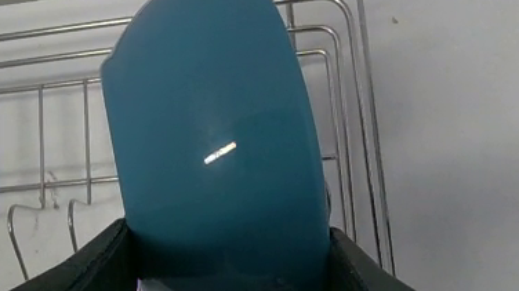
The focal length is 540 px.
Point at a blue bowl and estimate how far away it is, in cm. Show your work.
Location: (210, 117)
Endpoints: (119, 179), (318, 143)
Span in pixels = sqrt((318 - 119)^2 + (179 - 143)^2) = 202 px
Physical span: about 4.9 cm
Distance from the camera = focal length * physical span / span in pixels = 540 * 4.9 / 202 = 13.1 cm
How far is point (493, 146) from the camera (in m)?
0.320
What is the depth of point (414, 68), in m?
0.330
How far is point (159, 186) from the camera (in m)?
0.126
